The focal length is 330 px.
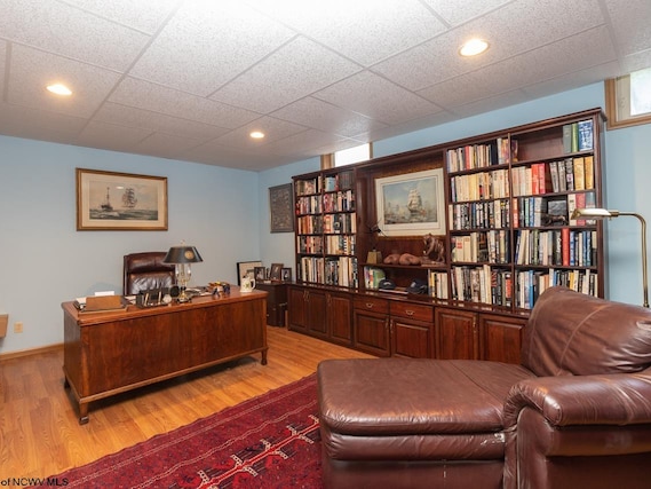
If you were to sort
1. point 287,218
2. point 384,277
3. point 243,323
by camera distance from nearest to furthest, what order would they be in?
point 243,323, point 384,277, point 287,218

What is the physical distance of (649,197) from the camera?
7.64 feet

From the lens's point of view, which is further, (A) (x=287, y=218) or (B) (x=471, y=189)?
(A) (x=287, y=218)

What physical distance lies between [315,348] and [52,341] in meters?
2.92

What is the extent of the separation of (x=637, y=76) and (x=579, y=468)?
8.63 ft

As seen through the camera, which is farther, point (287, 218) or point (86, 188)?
point (287, 218)

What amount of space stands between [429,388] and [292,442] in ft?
3.01

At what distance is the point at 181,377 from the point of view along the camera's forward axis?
290 centimetres

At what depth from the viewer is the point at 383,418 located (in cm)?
135

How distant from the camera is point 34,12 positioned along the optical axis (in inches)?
59.0

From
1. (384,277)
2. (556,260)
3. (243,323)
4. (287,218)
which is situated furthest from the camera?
(287,218)

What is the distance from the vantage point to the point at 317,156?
4534mm

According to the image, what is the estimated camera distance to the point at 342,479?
138cm

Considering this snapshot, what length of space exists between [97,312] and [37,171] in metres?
2.32

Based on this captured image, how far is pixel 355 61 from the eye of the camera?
2046mm

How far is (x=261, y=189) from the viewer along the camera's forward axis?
17.9ft

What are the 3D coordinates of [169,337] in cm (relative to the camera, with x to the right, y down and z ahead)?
(-120, 72, 249)

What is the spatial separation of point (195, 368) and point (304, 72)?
2.37 meters

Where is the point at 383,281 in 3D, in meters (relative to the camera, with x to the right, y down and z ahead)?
(0.64, 0.40, 3.62)

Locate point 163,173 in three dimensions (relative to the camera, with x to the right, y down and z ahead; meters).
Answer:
(-2.21, -0.96, 4.37)

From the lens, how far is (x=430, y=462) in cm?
137

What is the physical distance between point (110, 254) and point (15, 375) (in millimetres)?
1496

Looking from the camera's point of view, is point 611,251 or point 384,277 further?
point 384,277
